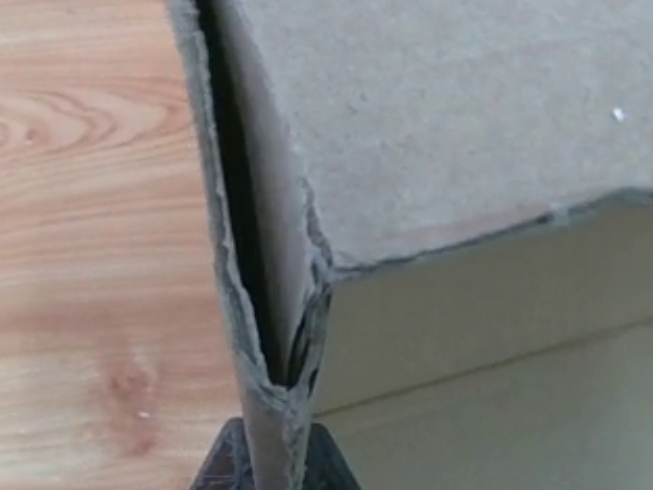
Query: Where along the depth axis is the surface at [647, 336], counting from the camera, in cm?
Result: It's roughly 26.0 cm from the lens.
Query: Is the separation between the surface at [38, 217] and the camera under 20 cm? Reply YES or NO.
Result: NO
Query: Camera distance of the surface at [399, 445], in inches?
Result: I'd estimate 9.6 in.
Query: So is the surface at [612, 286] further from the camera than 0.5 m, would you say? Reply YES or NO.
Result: NO
